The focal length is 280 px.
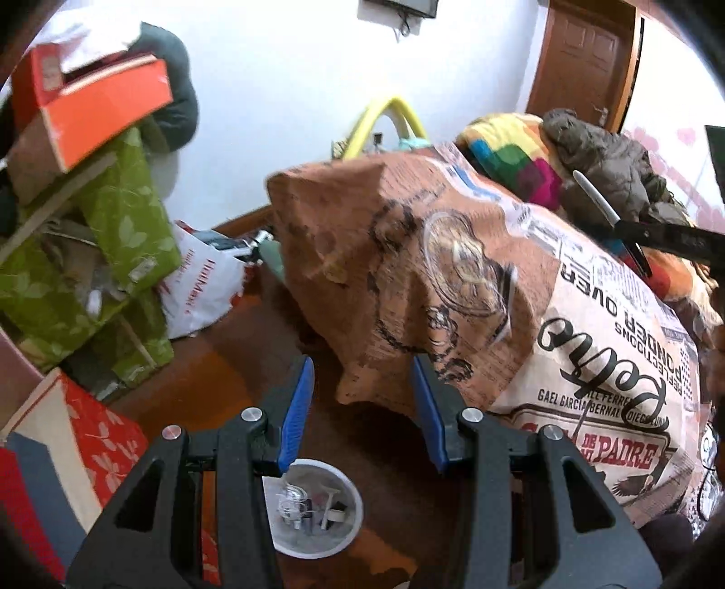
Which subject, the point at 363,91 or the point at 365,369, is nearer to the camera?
the point at 365,369

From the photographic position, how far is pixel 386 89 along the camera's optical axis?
41.43 inches

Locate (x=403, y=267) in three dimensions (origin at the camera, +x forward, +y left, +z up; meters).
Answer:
(0.294, -0.042, 0.027)

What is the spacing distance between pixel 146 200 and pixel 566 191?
33.15 inches

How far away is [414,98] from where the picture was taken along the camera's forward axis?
1203mm

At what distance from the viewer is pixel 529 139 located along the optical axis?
63.3cm

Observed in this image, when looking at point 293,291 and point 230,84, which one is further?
point 230,84

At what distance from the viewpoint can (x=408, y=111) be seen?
1.165 metres

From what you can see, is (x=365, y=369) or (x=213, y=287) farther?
(x=213, y=287)

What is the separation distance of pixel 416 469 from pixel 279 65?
4.181 feet

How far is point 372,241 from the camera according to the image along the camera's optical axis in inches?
13.07

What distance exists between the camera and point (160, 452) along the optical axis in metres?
0.051

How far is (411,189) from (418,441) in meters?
0.568

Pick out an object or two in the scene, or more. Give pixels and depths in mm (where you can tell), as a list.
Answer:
- white plastic bag (204, 281): 684 mm
- orange box (99, 109)
- marker (597, 197)
- colourful blanket (508, 150): 646 mm
- white bin (317, 517): 448 mm
- brown jacket (607, 159)

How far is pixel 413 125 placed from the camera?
125.3 cm

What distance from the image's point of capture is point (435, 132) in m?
1.508

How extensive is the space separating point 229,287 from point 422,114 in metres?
1.366

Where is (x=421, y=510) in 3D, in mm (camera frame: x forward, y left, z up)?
(483, -132, -499)
